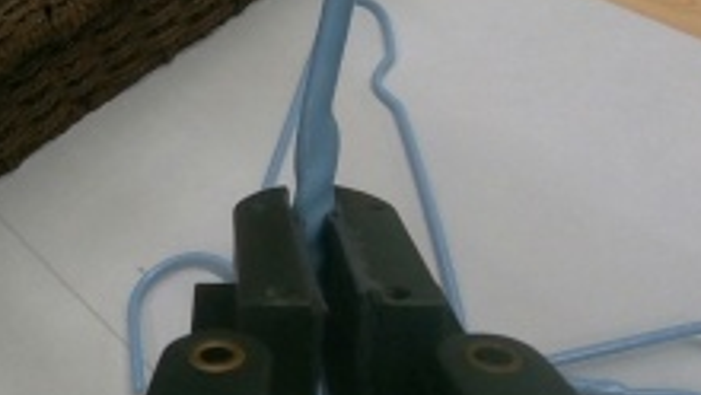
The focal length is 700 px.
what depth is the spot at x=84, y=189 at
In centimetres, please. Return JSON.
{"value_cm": 30.7}
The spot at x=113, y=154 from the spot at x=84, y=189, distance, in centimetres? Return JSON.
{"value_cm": 2.3}
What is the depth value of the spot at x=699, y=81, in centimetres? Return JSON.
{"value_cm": 35.4}
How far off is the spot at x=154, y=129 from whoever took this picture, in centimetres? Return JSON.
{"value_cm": 33.0}
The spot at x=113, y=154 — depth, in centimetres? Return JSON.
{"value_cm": 31.9}
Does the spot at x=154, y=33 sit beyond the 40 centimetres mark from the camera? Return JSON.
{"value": false}
